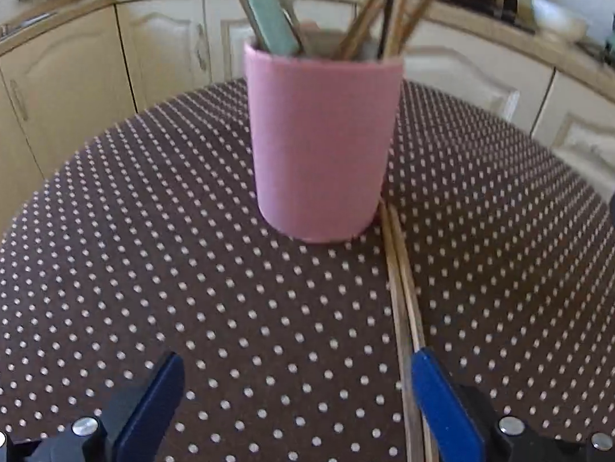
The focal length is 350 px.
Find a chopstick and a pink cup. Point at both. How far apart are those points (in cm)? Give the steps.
Chopstick: at (355, 47), depth ≈ 16.9 cm
Pink cup: at (320, 118), depth ≈ 16.0 cm
Gap in the image plane ≈ 5.6 cm
Depth gap = 16.9 - 16.0 = 0.9 cm
Distance = sqrt(gap in the image plane^2 + depth gap^2) = sqrt(5.6^2 + 0.9^2) = 5.7 cm
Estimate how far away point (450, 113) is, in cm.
32.6
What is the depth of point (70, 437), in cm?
6.0
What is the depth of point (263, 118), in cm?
17.4
